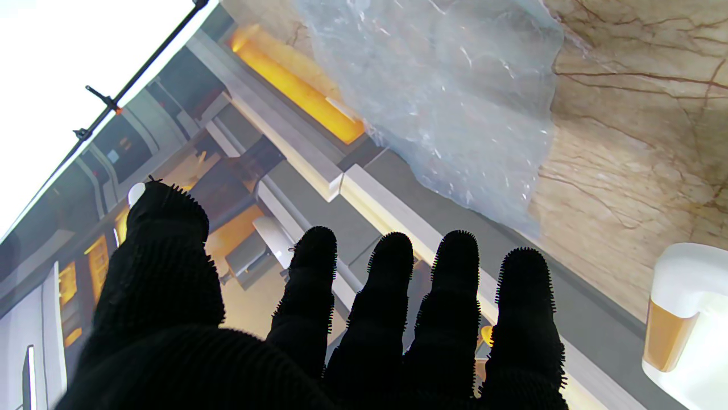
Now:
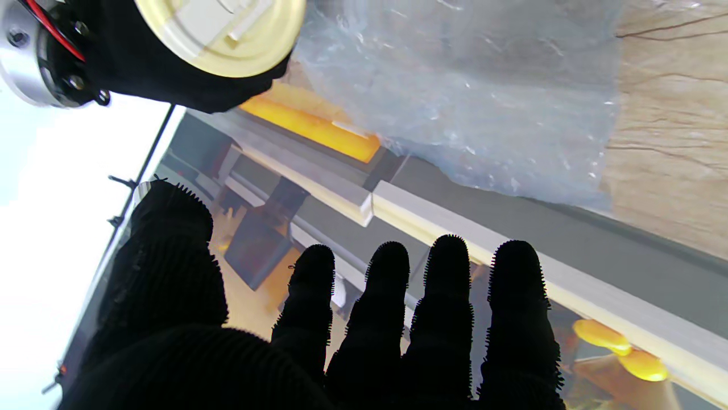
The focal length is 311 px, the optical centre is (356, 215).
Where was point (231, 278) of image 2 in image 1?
hidden
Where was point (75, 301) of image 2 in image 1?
[17, 204]
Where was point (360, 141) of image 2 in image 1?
[347, 123]
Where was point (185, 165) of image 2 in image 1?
[170, 98]
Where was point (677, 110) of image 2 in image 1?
[590, 150]
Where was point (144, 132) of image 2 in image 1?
[136, 53]
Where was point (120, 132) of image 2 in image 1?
[111, 45]
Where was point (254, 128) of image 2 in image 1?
[249, 82]
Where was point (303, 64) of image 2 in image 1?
[310, 29]
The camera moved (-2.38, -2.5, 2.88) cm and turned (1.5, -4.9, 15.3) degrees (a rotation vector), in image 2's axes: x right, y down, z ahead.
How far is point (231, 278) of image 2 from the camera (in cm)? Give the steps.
In image 1: hidden, so can't triangulate
Depth: about 75.5 cm
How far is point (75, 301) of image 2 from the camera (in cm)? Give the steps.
In image 1: (17, 204)
Lens distortion: too large to triangulate
Depth: about 115.0 cm
